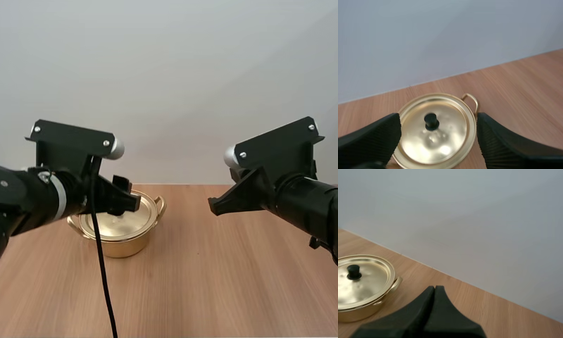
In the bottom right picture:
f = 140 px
what length is the black knob @ <353, 272>
[cm] Tell me briefly.

3.3 cm end to end.

